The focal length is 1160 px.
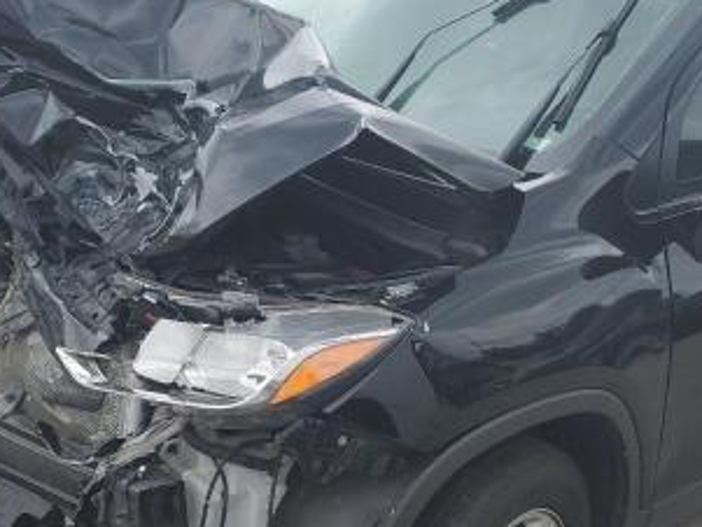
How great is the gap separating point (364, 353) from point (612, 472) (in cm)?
98

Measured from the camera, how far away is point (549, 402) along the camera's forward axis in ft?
8.38

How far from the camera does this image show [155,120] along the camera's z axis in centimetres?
288

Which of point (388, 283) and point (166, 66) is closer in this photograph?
point (388, 283)

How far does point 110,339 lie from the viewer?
2.43 m

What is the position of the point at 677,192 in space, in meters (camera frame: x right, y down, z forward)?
(0.83, -0.18, 2.90)

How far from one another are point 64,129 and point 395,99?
34.3 inches

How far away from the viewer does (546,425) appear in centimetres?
273

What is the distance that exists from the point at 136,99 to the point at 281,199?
25.8 inches

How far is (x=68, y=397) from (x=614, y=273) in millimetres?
1347

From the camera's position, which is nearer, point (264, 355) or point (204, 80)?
point (264, 355)

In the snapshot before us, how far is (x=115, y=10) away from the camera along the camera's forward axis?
9.98 ft

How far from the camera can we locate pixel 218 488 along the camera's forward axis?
236 cm

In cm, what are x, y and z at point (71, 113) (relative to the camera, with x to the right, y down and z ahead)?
(-67, -36, 290)

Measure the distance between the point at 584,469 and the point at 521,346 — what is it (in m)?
0.60

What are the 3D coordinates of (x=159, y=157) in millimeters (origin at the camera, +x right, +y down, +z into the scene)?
(-446, -246, 2810)

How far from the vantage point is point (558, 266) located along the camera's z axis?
261 cm

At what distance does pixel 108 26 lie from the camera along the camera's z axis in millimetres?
3020

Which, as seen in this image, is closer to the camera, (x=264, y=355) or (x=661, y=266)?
(x=264, y=355)

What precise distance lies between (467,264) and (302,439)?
566 millimetres

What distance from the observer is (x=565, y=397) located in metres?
2.59
